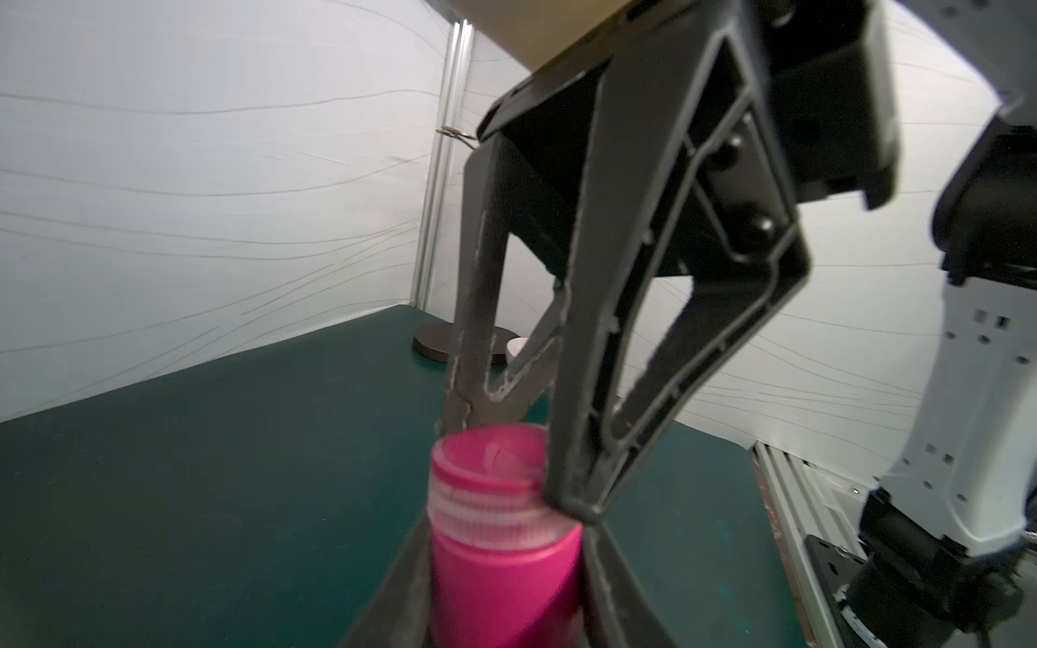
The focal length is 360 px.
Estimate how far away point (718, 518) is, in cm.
44.0
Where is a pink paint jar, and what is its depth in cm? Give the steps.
Position in the image: (506, 588)
Opposite edges: (431, 535), (583, 535)
Apparent size = 583 - 431 = 152 px
True size ≈ 3.2 cm
Depth = focal length * true size / apparent size = 360 * 3.2 / 152 = 7.6 cm
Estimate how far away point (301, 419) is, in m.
0.420
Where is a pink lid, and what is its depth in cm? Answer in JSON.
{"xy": [487, 477], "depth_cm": 7.2}
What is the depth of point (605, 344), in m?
0.071
